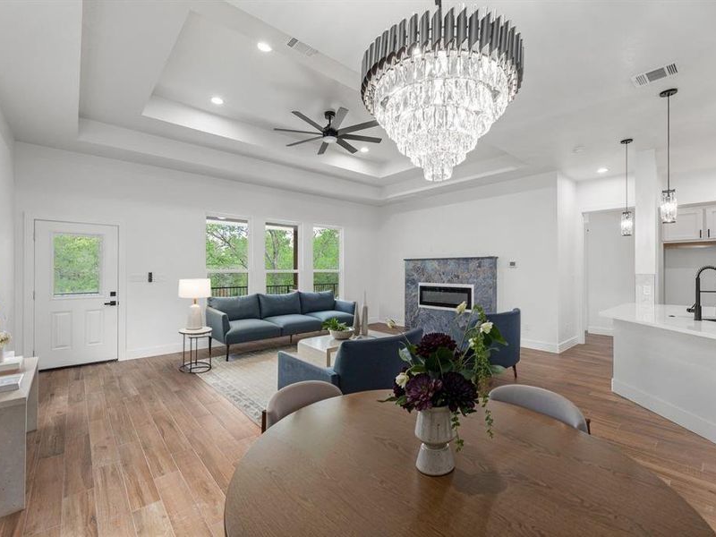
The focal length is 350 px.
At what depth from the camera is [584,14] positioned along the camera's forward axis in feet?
7.33

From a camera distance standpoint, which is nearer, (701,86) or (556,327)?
(701,86)

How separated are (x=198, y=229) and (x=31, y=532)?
4.39m

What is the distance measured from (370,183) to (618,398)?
17.4 ft

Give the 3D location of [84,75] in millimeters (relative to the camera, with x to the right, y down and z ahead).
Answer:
(-2531, -1782, 3197)

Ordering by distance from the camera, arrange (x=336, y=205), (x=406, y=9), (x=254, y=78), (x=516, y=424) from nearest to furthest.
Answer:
(x=516, y=424)
(x=406, y=9)
(x=254, y=78)
(x=336, y=205)

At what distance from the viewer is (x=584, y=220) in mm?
6389

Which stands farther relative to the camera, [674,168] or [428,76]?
[674,168]

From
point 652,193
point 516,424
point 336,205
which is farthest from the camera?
point 336,205

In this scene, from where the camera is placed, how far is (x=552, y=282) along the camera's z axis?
220 inches

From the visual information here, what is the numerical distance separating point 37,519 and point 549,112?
497 cm

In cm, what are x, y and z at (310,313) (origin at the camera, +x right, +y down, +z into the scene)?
(-89, 83, 643)

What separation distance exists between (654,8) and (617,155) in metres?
3.10

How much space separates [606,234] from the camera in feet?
23.1

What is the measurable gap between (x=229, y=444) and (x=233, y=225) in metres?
4.23

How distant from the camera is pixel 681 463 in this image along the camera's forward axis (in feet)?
8.19

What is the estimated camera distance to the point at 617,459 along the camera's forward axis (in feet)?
3.84

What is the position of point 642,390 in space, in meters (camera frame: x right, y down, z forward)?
(2.78, 1.20, 3.50)

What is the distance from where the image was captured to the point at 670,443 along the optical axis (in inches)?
109

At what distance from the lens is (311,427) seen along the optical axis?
4.54 feet

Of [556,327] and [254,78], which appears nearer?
[254,78]

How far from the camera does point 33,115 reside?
138 inches

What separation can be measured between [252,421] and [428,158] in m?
2.58
